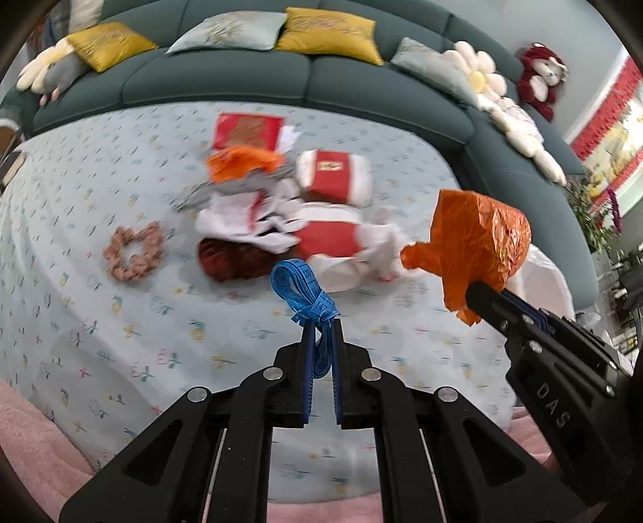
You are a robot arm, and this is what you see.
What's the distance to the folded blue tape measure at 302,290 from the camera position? That's 12.5 cm.
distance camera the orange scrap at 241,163 Roughly 19.8 cm.
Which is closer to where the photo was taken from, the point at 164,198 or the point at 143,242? The point at 143,242 is in front.
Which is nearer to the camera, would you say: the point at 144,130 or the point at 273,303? The point at 273,303, it seems.
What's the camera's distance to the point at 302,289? I'd say 12.5 cm.
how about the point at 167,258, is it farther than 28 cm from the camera No.
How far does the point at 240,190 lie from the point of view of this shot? 23.6 cm from the camera.
